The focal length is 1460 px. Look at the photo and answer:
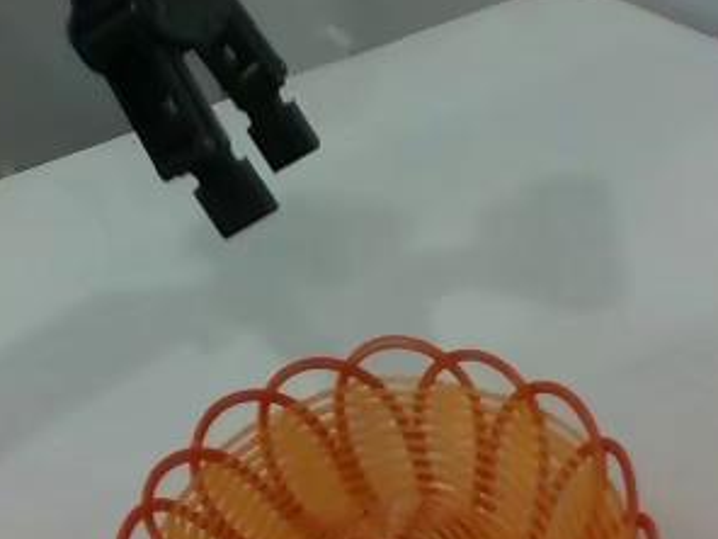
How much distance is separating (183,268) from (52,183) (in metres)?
0.121

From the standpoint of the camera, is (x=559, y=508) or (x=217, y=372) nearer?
(x=559, y=508)

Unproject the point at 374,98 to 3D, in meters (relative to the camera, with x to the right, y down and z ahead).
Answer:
(0.008, -0.082, 0.700)

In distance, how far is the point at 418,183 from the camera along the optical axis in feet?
2.033

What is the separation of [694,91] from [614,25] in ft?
0.290

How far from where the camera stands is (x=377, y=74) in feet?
2.380

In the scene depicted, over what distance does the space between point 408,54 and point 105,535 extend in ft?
1.182

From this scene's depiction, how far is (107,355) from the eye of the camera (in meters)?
0.540

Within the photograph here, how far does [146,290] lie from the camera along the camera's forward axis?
577mm

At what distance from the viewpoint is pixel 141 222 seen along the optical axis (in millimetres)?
627

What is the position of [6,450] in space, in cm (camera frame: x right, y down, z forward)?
(-12.1, 6.2, 49.9)

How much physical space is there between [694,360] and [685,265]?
5.7cm

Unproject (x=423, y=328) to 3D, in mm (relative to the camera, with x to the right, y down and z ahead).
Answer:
(23, 21, 524)

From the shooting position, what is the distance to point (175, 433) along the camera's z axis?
19.36 inches

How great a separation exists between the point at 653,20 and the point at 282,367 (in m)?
0.315

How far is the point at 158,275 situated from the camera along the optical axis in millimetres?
586

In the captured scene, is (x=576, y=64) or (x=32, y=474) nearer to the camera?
(x=32, y=474)

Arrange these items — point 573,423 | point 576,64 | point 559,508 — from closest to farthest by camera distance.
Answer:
point 559,508, point 573,423, point 576,64

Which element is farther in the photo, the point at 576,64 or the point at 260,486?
the point at 576,64

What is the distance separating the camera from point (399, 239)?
0.582m

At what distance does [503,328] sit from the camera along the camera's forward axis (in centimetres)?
51.7

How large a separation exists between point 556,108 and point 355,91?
104 millimetres

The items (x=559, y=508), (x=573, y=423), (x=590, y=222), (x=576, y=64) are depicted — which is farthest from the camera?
(x=576, y=64)
